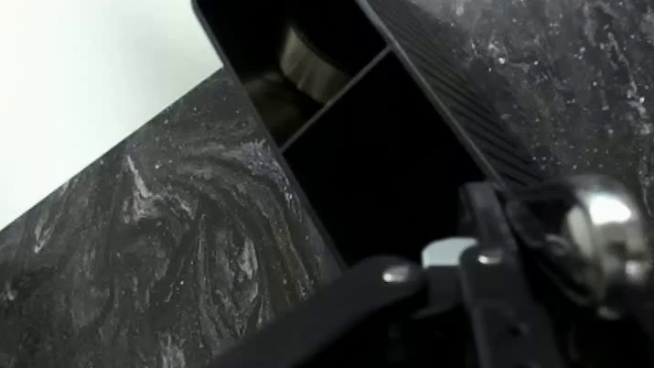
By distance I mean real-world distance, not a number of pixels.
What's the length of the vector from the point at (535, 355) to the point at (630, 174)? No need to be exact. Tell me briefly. Best guess: 22 cm.
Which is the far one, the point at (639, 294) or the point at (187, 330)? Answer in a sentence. My answer is the point at (187, 330).
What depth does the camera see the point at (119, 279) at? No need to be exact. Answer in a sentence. I'd say 48 cm.
